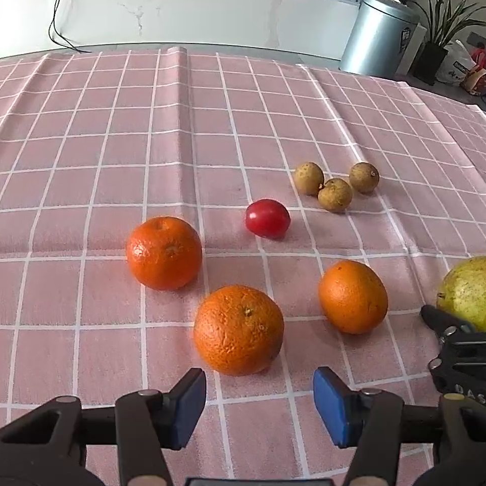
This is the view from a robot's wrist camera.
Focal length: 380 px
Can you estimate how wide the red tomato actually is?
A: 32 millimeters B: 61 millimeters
A
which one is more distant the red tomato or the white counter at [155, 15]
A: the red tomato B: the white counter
B
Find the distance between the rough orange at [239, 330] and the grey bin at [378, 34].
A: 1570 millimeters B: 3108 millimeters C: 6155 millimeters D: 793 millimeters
A
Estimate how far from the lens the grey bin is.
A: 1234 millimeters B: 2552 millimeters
A
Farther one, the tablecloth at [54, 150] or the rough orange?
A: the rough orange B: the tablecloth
B
